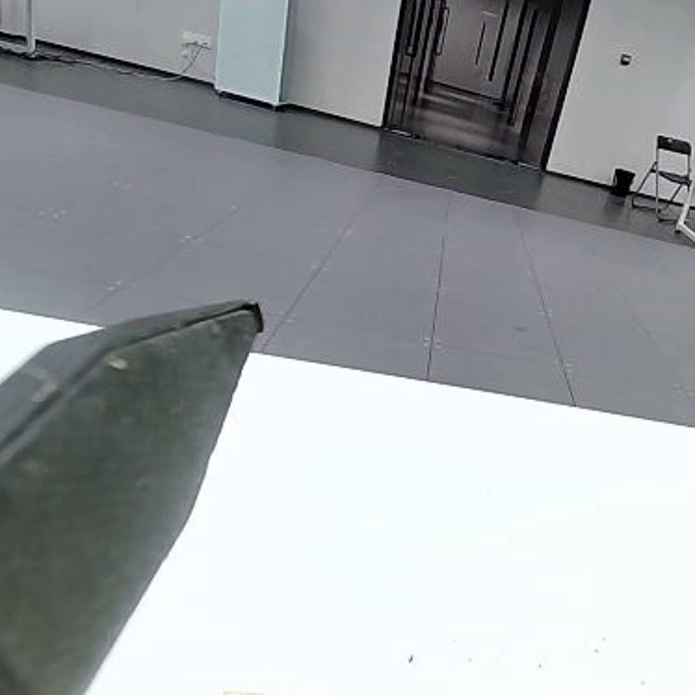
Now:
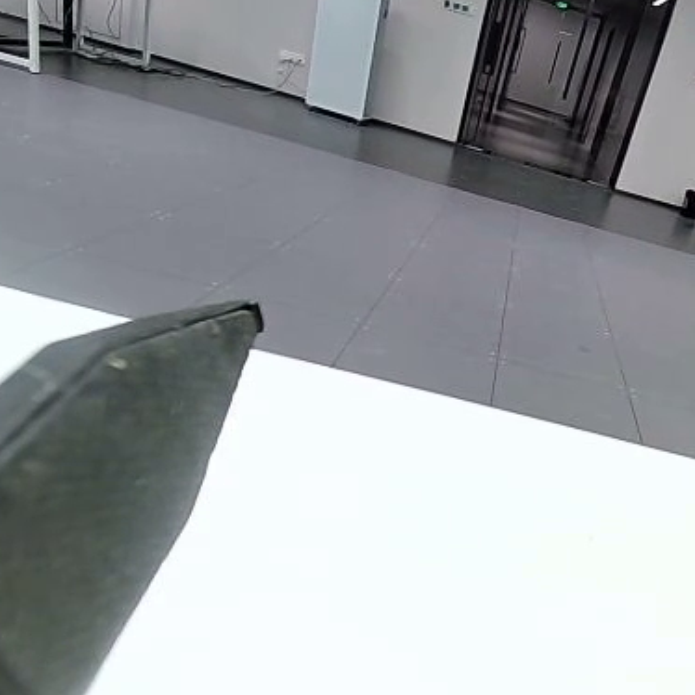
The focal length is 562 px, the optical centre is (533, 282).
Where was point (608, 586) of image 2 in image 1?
[514, 533]
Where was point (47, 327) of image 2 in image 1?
out of view
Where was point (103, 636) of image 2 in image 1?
on the gripper
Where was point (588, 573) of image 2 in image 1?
[494, 523]
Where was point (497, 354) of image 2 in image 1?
[431, 338]
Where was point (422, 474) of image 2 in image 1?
[324, 444]
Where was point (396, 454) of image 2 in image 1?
[296, 426]
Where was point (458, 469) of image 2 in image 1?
[362, 436]
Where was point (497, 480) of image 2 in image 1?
[404, 444]
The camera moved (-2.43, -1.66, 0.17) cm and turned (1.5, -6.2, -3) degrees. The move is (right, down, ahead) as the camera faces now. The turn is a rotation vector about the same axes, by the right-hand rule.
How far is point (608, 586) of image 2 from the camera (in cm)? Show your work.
Same point in image 1: (514, 533)
Lens distortion: small
With the camera's turn undone = (514, 533) rotated by (-1.5, 6.2, 3) degrees = (561, 551)
Parallax in x = 561 - 608 = -47 px
Pixels from centre = 561 - 533 = 28 px
Depth = (focal length × move right - pixels from centre × move ahead) / parallax = (562 × (-2.43) - 28 × 0.17) / (-47) = (-1365.66 - 4.76) / (-47) = -1370.42 / (-47) = 29.2 cm
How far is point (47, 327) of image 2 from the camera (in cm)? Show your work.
Same point in image 1: out of view, so can't triangulate
Depth ≈ 36.0 cm
